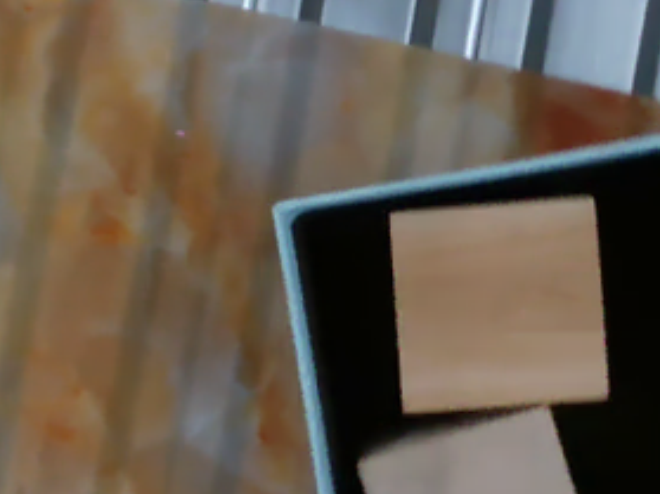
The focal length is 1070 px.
**Question:** need width of the block at (493,263)
Measure in m. No need to be exact. Use a full sentence.
**Answer:** In reality, the block at (493,263) is 0.06 m wide.

